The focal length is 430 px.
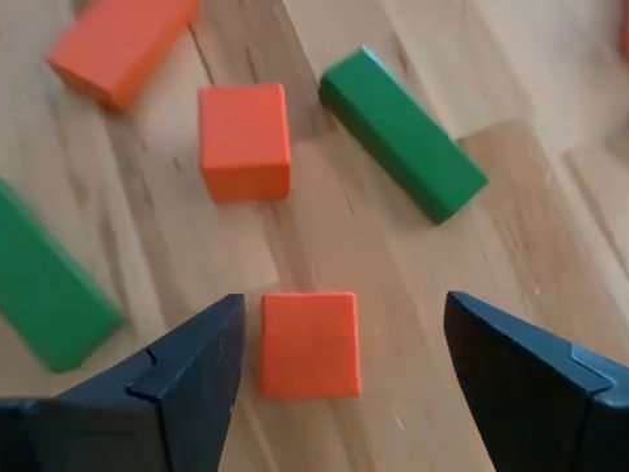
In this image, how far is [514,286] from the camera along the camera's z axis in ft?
0.562

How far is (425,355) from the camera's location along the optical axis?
0.161 meters

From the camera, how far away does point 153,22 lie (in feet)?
0.550

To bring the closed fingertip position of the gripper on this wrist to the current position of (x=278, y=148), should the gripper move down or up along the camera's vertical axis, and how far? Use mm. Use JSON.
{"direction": "up", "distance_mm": 48}

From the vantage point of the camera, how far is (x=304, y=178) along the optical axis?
0.174m

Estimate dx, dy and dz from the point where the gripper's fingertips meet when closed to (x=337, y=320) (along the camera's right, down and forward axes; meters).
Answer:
(-0.003, 0.007, 0.023)

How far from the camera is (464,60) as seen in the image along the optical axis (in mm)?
196

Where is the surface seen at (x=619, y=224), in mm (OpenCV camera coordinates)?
(131, -5, 183)

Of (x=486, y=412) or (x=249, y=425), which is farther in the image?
(x=249, y=425)

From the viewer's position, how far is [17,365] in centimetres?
14.5

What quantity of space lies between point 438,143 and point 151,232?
11.6 cm

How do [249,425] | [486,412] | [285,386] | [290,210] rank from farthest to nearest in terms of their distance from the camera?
[290,210] > [249,425] > [285,386] > [486,412]

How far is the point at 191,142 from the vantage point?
0.173 m

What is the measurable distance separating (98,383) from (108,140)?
0.132 metres

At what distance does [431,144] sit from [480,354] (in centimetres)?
10.0

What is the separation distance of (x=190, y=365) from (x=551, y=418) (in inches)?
2.28

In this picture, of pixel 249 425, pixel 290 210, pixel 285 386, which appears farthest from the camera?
pixel 290 210

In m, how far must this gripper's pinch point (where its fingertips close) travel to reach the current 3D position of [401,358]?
0.062

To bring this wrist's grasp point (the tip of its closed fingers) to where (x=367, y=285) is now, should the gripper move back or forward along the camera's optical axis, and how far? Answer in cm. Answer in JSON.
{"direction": "forward", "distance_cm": 5.6}

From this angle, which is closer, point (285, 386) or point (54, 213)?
point (285, 386)

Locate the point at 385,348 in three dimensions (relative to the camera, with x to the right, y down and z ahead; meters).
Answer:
(0.027, 0.042, 0.160)

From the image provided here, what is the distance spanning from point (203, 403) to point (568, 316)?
15.4 cm

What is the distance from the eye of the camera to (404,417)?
0.506 feet

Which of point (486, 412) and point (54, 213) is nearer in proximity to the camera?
point (486, 412)

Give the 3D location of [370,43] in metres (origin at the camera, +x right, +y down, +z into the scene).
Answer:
(0.025, -0.087, 0.193)

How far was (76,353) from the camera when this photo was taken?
0.137 meters
